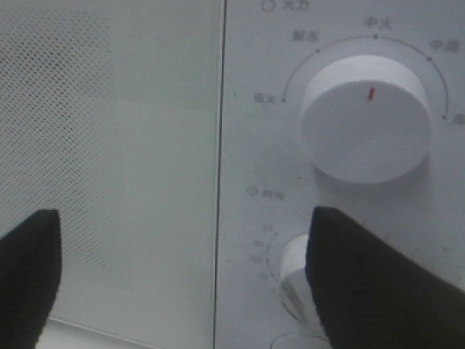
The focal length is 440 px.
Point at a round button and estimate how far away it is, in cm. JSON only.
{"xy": [366, 118], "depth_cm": 12.5}
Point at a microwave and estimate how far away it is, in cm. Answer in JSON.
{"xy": [185, 90], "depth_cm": 15.8}
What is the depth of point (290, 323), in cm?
20.1
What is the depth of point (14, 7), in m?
0.163
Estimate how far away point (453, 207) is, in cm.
14.8
